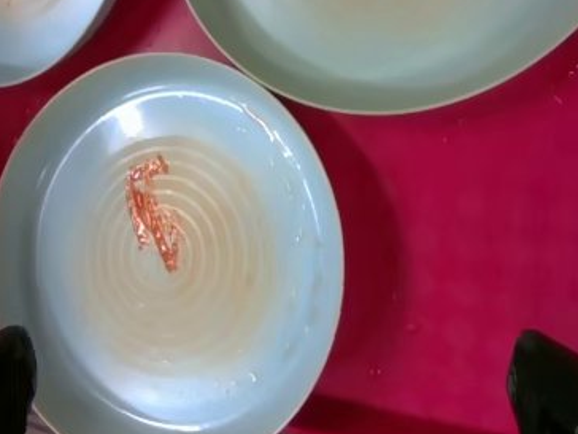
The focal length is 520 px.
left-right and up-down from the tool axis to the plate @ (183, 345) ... left by 4.2cm / down by 10.6cm
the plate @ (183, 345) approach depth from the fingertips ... 11.1cm
